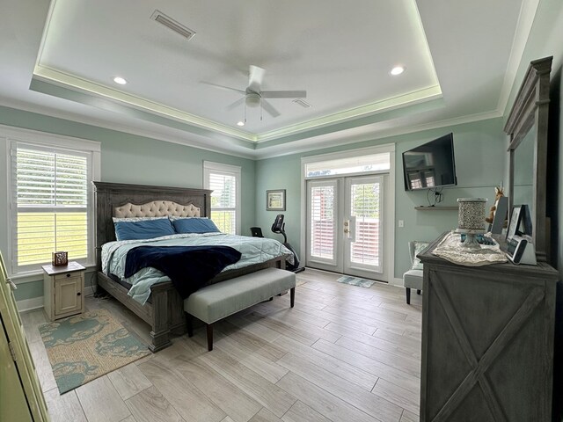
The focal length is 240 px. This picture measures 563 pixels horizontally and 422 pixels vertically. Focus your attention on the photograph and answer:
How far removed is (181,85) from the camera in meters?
3.25

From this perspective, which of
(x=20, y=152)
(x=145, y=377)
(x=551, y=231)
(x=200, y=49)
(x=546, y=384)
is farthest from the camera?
(x=20, y=152)

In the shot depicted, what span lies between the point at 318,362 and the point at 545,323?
64.8 inches

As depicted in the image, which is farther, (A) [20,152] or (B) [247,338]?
(A) [20,152]

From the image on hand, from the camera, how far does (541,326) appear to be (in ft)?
3.66

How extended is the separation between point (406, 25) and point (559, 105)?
144 cm

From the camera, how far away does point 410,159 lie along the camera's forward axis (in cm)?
387

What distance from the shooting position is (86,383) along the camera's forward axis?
6.30 ft

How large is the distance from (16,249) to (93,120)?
6.80 feet

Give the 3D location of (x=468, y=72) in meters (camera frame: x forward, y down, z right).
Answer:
(2.52, -1.44, 1.94)

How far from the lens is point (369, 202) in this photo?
4602 millimetres

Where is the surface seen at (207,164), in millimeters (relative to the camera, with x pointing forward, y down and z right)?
(5422, -1030, -1658)

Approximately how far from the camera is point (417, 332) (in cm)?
272

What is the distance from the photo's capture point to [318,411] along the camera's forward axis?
66.6 inches

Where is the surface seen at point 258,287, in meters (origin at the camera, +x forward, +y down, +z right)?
(2.86, 0.91, -0.27)

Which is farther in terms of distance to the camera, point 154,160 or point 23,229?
point 154,160

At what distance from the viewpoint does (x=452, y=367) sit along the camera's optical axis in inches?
51.9

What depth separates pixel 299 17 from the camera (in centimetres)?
206

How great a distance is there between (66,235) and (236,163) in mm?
3548

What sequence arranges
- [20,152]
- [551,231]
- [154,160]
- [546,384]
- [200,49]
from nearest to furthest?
[546,384] < [551,231] < [200,49] < [20,152] < [154,160]

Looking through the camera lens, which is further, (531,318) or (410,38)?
(410,38)

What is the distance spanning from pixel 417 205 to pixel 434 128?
4.10ft

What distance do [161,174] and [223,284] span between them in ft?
9.53
